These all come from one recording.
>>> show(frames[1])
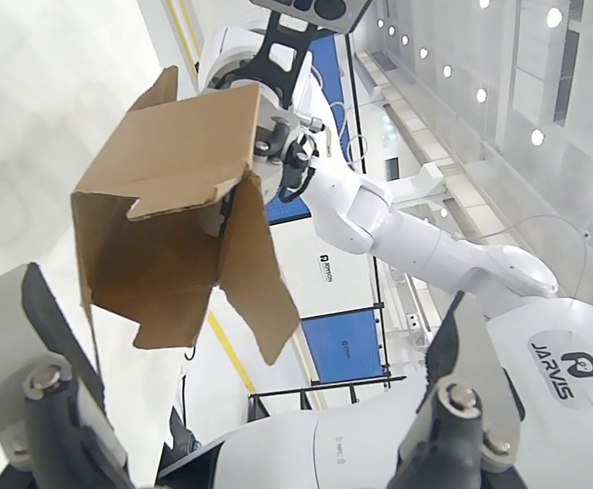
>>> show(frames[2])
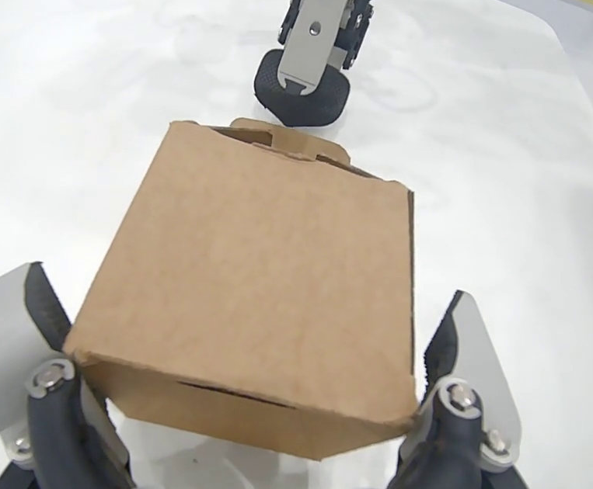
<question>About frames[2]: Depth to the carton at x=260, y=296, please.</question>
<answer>8.8 cm</answer>
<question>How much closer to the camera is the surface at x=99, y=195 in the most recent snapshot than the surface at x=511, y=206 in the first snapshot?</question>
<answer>495.5 cm</answer>
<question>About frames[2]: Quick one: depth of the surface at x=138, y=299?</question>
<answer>8.0 cm</answer>
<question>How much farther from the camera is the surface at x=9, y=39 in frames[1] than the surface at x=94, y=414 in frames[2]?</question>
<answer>22.3 cm</answer>
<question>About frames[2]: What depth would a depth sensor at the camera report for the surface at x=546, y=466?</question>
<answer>16.8 cm</answer>
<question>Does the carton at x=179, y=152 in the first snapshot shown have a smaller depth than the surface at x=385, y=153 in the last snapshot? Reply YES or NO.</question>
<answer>YES</answer>
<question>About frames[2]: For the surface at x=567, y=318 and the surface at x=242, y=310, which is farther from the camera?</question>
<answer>the surface at x=567, y=318</answer>
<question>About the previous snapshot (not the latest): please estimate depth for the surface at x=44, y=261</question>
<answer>29.0 cm</answer>
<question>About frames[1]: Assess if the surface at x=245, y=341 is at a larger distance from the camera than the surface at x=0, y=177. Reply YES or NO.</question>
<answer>YES</answer>
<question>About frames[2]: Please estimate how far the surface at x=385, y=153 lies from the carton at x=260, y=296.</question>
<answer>20.8 cm</answer>
